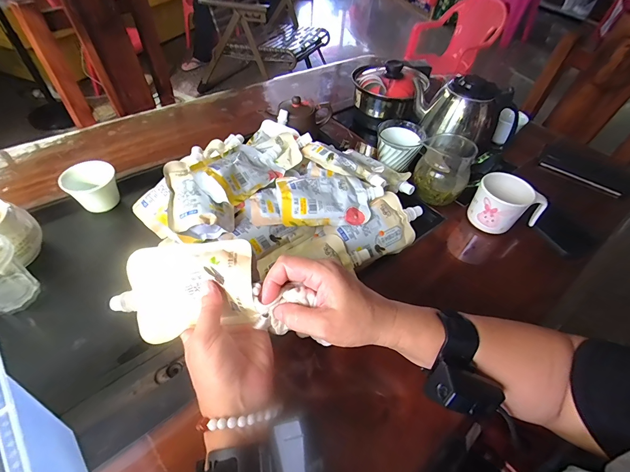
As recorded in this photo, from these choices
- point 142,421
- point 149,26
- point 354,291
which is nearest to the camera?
point 354,291

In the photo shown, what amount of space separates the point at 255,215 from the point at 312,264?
0.552 ft

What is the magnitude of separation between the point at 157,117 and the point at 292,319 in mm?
604

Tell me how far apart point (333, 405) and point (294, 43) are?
2209 mm

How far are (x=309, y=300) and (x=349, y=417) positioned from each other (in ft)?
0.425

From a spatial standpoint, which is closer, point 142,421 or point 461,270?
point 142,421

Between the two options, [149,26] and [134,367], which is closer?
[134,367]

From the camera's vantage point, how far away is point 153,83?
1300mm

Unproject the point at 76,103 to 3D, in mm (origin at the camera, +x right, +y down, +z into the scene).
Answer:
(-813, -452, 1064)

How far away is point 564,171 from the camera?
2.012 ft

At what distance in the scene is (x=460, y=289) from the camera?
0.446m

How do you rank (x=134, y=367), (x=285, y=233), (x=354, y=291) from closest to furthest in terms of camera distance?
(x=354, y=291), (x=134, y=367), (x=285, y=233)

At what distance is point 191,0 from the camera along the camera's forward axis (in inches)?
88.76

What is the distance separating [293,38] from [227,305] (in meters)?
2.166

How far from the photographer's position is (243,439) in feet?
0.791

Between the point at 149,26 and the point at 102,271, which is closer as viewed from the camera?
the point at 102,271

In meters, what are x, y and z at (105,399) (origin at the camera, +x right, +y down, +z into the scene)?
(-0.219, 0.171, 0.327)

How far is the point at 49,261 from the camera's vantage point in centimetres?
46.3

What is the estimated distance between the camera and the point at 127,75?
1.152 m

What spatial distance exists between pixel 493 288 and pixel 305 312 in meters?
0.307

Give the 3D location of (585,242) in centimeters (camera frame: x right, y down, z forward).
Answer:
(42.1, 1.1, 48.6)

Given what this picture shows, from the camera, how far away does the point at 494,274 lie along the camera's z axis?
1.488ft

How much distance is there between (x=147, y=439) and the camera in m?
0.300
